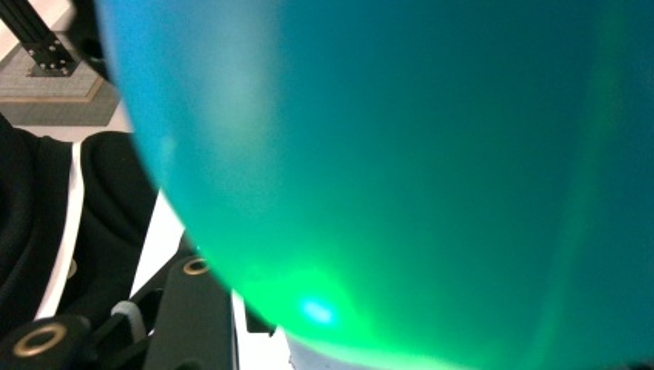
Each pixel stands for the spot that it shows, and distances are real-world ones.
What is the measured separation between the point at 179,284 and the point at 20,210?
318mm

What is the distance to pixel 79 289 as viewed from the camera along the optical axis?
0.974ft

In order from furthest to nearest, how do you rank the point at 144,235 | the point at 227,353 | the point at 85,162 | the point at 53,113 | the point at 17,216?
the point at 53,113, the point at 85,162, the point at 144,235, the point at 17,216, the point at 227,353

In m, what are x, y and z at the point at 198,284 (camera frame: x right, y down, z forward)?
(-0.027, 0.021, 0.070)

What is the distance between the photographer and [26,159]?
31.6 centimetres

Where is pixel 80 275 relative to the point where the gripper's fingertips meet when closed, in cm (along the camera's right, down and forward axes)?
(-23.5, 7.7, 19.3)

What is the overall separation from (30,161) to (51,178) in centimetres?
2.4

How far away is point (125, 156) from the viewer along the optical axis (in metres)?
0.396

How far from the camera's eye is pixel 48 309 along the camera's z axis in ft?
0.894

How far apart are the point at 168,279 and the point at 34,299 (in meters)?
0.291

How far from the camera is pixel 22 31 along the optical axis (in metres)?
1.254

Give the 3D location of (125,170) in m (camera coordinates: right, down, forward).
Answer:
(-0.231, -0.016, 0.384)

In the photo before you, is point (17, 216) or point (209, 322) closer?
point (209, 322)

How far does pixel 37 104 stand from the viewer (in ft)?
4.152

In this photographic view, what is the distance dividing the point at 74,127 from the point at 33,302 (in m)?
1.159

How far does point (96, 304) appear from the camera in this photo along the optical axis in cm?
28.8

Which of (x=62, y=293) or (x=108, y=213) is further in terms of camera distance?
(x=108, y=213)

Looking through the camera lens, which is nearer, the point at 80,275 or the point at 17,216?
the point at 17,216

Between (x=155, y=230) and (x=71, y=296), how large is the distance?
0.462ft

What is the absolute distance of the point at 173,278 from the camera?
0.071m

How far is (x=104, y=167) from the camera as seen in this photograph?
38.3 centimetres

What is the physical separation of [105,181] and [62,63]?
1.443 meters

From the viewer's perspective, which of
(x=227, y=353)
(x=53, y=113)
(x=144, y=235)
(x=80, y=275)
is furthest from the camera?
(x=53, y=113)

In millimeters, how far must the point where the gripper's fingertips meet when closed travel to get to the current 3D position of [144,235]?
302

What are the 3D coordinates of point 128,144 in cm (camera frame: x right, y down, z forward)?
(-24.2, -4.9, 40.9)

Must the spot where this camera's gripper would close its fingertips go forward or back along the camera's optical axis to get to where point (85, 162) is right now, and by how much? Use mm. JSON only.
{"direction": "forward", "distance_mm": 263}

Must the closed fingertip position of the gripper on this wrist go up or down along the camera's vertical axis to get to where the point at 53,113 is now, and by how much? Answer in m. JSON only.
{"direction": "up", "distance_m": 0.270}
